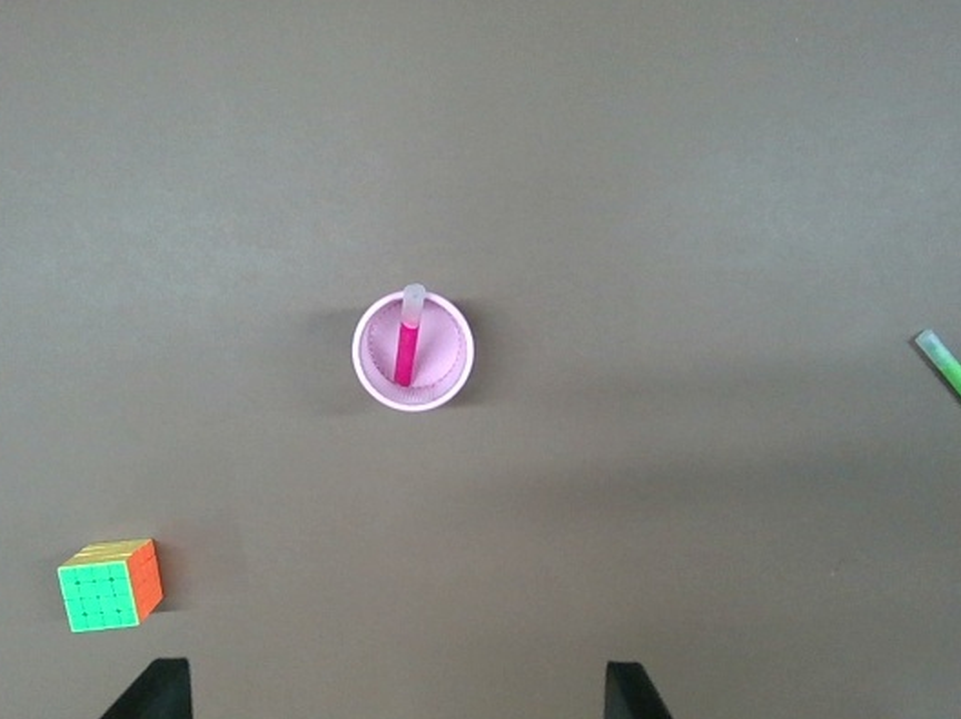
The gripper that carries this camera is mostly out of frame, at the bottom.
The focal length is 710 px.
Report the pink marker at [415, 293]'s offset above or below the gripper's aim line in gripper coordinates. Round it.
5 inches up
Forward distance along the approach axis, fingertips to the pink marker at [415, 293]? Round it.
approx. 14 inches
